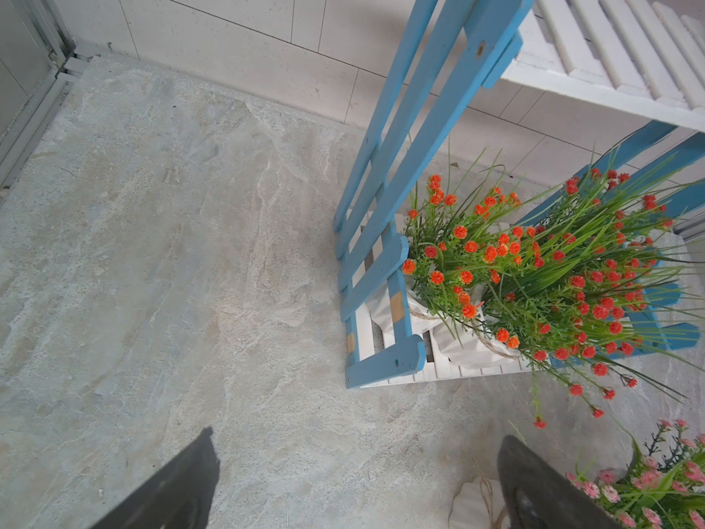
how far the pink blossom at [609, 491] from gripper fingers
approx. 23.3 cm
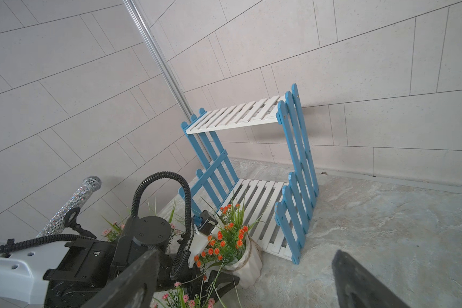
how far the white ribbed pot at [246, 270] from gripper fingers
approx. 33.1 cm
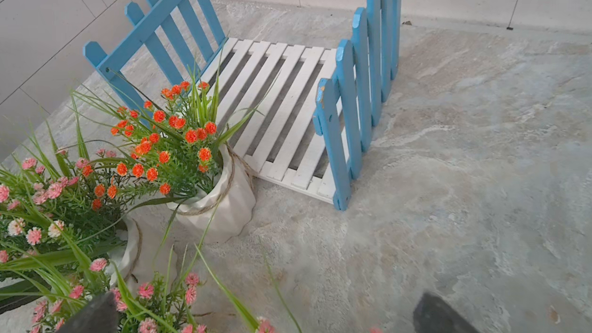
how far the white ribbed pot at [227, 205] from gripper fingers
approx. 23.4 cm
